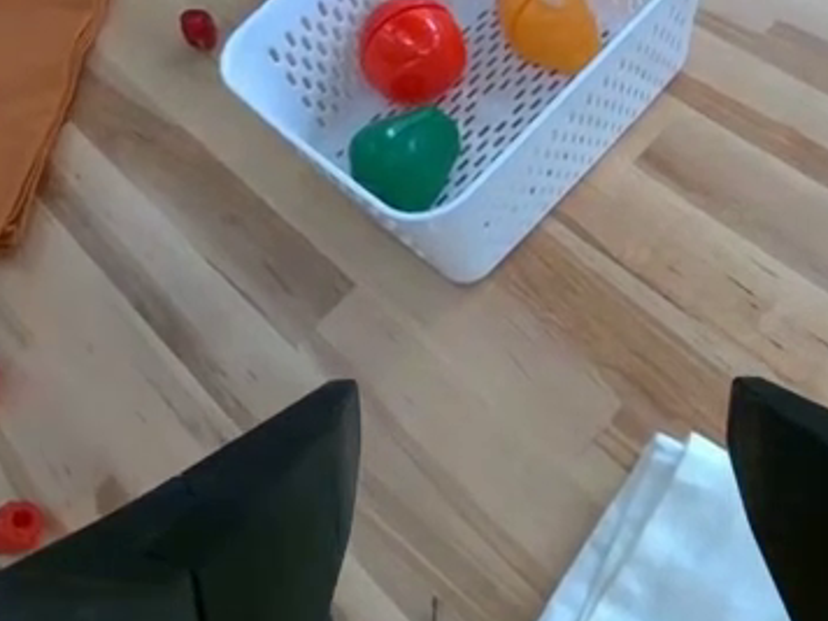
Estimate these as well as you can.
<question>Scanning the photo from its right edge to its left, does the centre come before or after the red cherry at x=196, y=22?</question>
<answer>before</answer>
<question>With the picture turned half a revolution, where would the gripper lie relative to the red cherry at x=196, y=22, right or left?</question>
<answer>left</answer>
